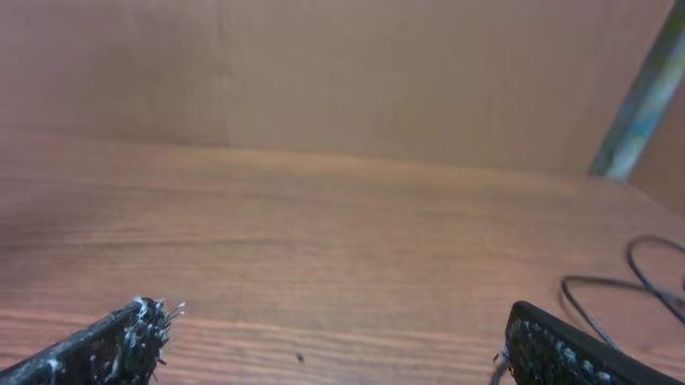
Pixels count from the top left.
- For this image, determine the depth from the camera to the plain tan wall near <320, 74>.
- It's 56.5 cm away.
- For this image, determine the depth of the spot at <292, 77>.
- It's 56.7 cm away.
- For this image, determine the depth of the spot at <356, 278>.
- It's 35.7 cm away.
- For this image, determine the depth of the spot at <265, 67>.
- It's 55.9 cm away.
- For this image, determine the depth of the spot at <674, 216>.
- It's 53.7 cm away.
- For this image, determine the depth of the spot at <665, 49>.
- It's 55.4 cm away.
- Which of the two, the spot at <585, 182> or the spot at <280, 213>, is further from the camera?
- The spot at <585, 182>, I'd say.
